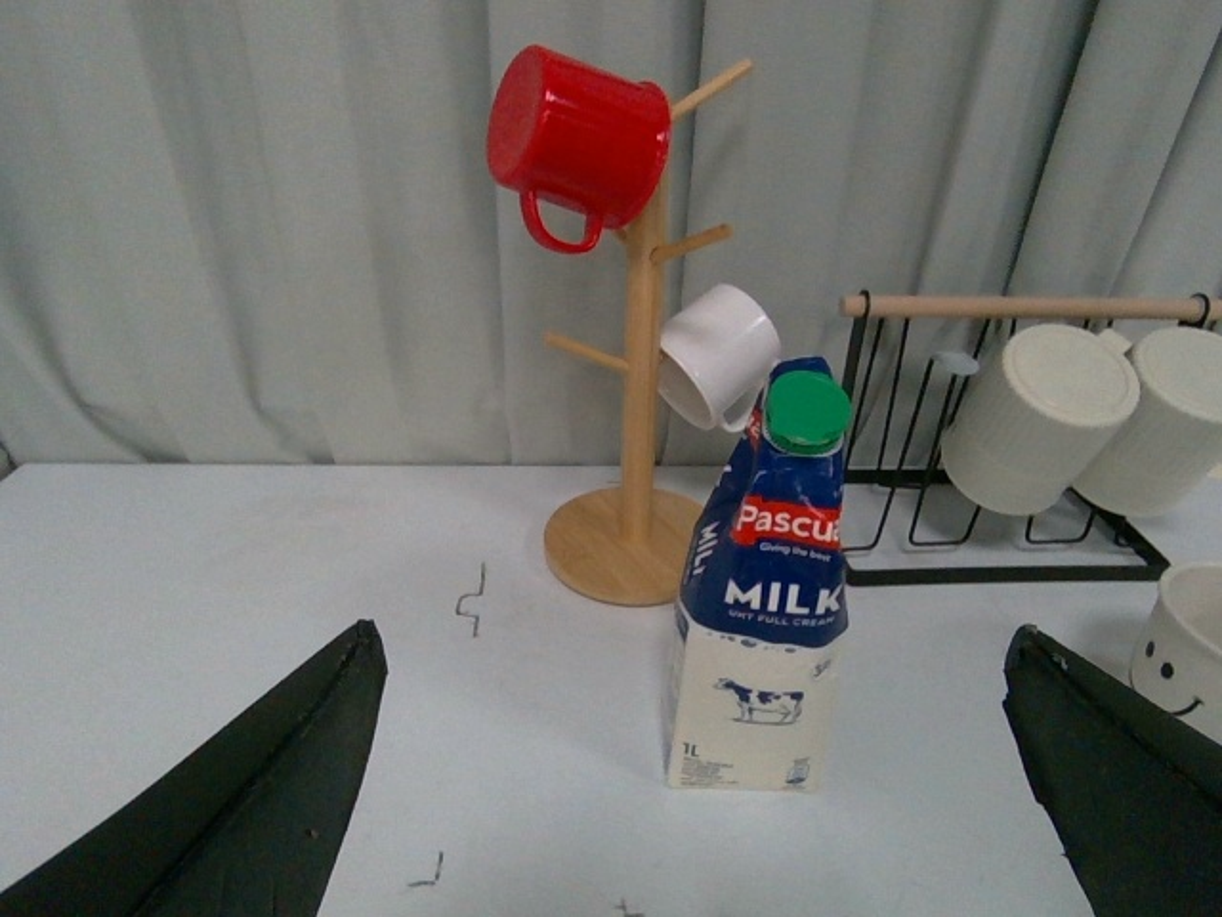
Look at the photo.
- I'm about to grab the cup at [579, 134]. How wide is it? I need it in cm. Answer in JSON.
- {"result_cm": 8.5}
